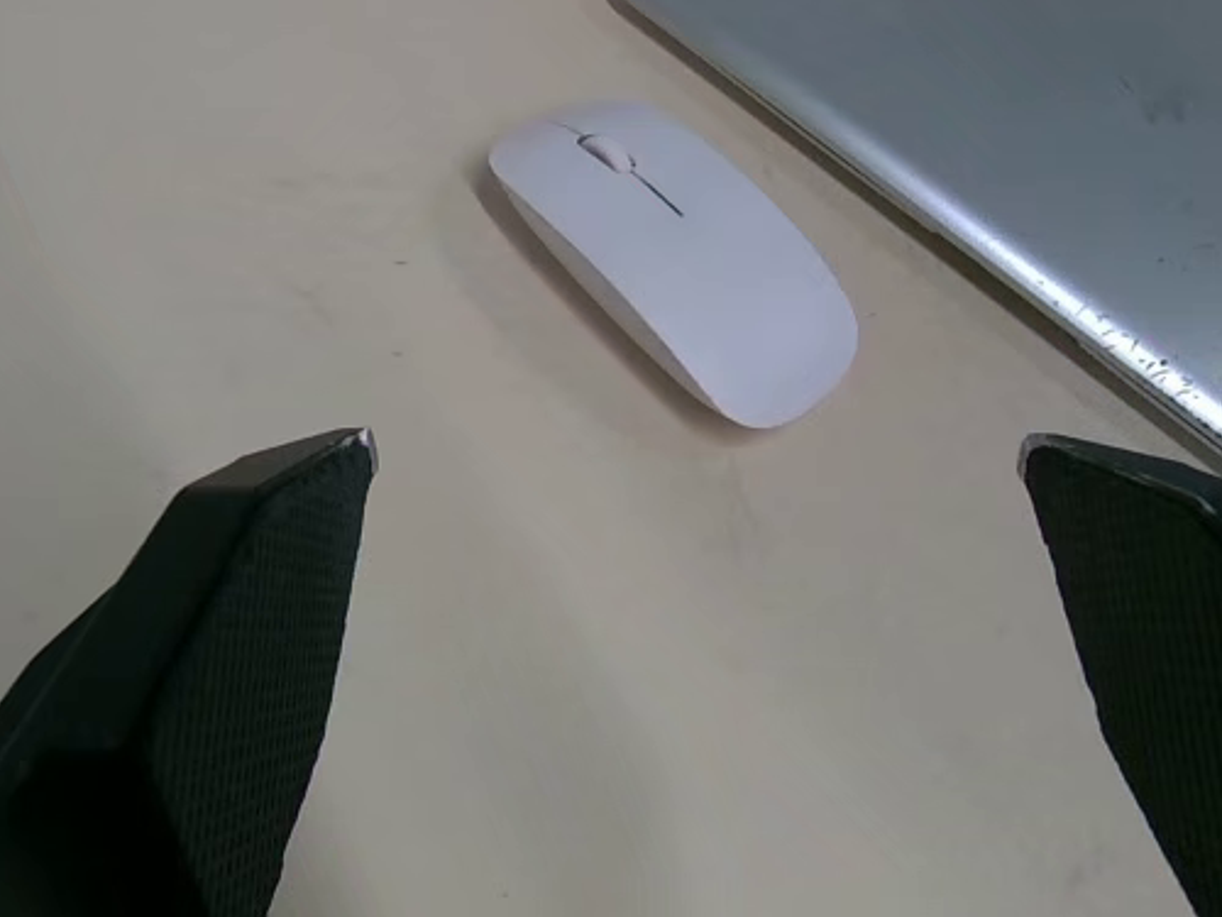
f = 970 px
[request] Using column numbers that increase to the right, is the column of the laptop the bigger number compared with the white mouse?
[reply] yes
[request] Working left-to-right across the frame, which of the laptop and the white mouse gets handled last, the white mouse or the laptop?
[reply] the laptop
